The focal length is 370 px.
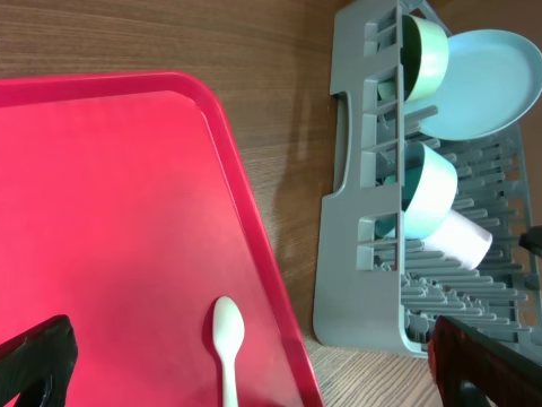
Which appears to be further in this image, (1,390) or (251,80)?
(251,80)

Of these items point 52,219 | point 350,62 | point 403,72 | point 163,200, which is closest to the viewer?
point 52,219

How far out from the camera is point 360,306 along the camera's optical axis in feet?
1.189

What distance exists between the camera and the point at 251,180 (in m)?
0.388

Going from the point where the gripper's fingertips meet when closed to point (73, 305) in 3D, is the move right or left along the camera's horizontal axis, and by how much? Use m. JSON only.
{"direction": "left", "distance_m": 0.134}

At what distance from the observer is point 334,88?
49.7 cm

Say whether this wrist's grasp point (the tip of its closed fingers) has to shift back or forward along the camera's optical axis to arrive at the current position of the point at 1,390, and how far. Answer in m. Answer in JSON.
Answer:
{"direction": "back", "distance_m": 0.029}

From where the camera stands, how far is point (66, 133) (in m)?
0.268

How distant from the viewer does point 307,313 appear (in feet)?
1.342

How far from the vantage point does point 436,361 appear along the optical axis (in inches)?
3.71

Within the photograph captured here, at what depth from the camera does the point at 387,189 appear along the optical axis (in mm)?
382

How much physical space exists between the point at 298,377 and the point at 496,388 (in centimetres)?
33.4

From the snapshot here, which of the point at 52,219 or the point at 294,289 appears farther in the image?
the point at 294,289

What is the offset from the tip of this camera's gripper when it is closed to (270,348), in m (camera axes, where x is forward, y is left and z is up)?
(0.267, -0.004, -0.110)

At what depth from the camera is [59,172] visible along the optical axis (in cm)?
26.0

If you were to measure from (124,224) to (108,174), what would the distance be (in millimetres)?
41

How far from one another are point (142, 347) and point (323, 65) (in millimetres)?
424

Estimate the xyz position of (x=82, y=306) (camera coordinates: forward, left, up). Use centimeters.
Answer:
(25.5, 13.5, -7.4)

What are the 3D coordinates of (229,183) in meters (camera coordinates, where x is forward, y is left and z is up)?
(0.363, 0.041, 0.020)

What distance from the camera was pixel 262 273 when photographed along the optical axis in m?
0.368

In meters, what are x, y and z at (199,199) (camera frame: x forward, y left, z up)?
(0.337, 0.067, 0.004)

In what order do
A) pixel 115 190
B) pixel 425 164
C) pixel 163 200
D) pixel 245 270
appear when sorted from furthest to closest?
pixel 425 164 > pixel 245 270 > pixel 163 200 > pixel 115 190

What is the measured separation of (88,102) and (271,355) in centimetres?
28.3

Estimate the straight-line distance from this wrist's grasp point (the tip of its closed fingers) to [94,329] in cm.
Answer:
21.1

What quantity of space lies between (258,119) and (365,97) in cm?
13.1

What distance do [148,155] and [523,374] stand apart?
0.971 feet

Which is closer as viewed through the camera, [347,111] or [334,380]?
[334,380]
